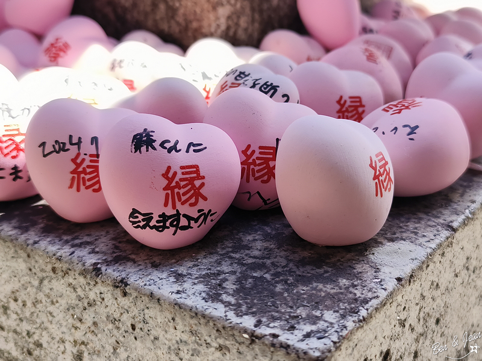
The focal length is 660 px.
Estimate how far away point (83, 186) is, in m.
0.304
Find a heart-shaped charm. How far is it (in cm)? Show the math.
Position in the image: (169, 178)
Opposite edges: (101, 159), (232, 197)
Size in pixels = √((232 - 101)² + (197 - 159)²) = 136 px
True size ≈ 5.8 cm
Depth = focal length · true size / size in pixels = 660 · 5.8 / 136 = 28.1 cm
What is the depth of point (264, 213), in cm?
33.3
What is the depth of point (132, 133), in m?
0.278
